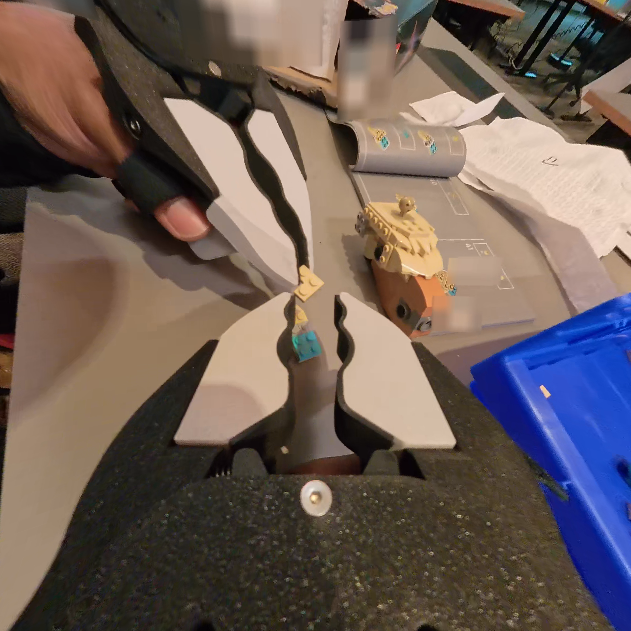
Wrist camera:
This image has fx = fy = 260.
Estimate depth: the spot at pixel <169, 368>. 15.4 centimeters
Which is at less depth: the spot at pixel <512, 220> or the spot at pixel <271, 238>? the spot at pixel <271, 238>
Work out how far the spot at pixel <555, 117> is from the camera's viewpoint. 306.5 centimeters
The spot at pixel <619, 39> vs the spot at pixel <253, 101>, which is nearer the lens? the spot at pixel <253, 101>
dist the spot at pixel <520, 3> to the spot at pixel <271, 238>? 571.5 centimeters
